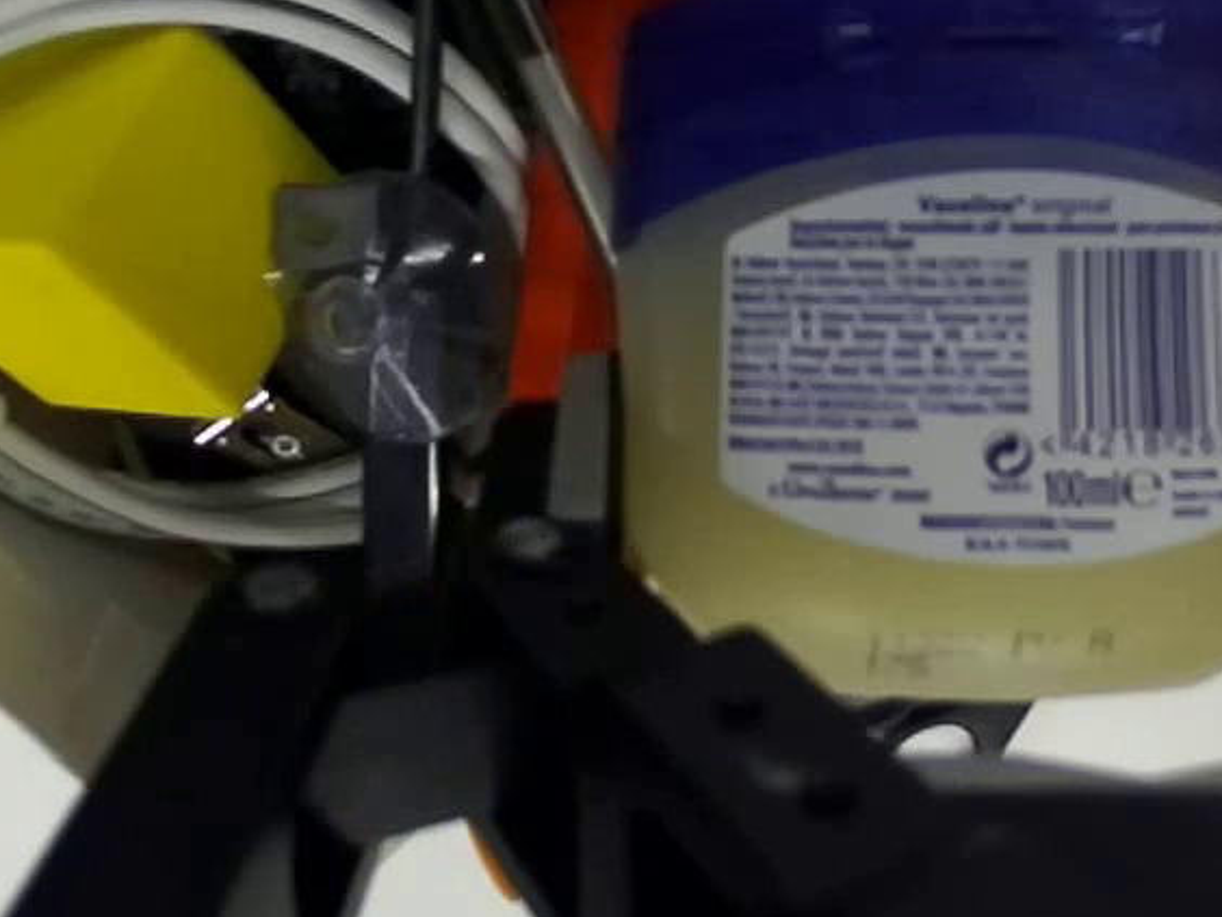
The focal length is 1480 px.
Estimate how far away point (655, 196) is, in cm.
14.6
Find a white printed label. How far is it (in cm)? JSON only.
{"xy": [1008, 330], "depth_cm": 13.3}
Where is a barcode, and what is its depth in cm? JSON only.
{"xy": [1162, 302], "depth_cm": 13.3}
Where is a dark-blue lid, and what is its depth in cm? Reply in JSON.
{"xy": [980, 31], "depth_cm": 13.5}
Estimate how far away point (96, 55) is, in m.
0.238
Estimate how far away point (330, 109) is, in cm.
25.8
